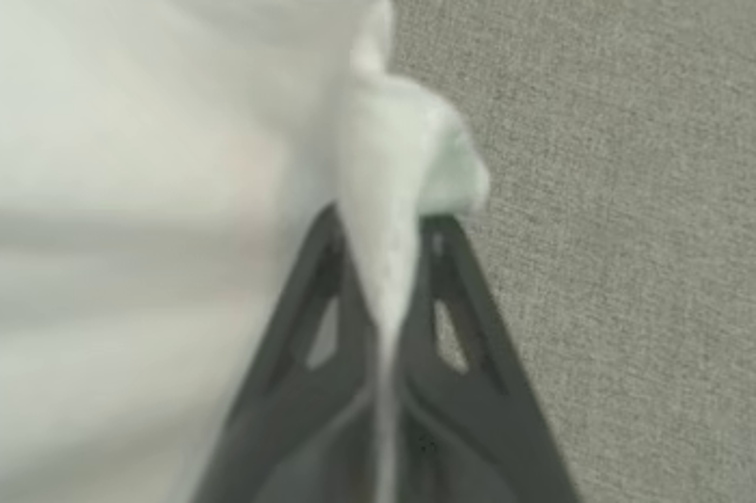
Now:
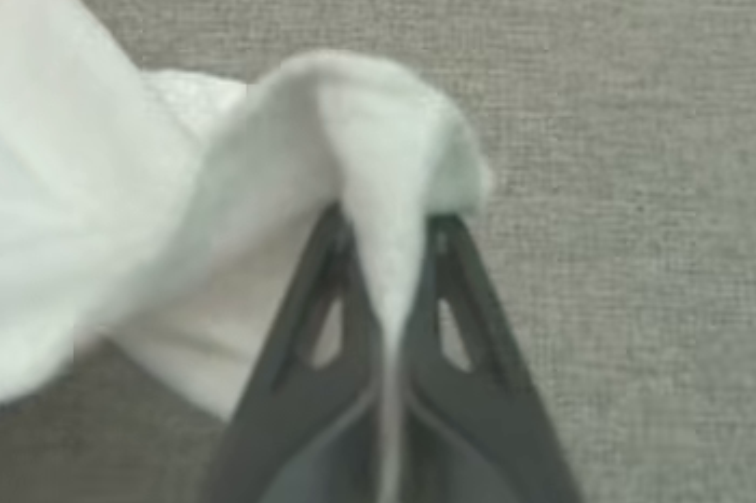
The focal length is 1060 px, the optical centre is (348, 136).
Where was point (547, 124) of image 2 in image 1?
out of view
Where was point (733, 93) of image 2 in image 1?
out of view
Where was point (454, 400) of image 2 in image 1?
on the gripper
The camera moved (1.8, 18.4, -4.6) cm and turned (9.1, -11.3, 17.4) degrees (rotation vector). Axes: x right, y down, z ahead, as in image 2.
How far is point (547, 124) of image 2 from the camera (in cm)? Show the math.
Match in image 1: out of view, so can't triangulate
Depth: about 18.3 cm
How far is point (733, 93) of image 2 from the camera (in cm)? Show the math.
Match in image 1: out of view, so can't triangulate
Depth: about 18.6 cm
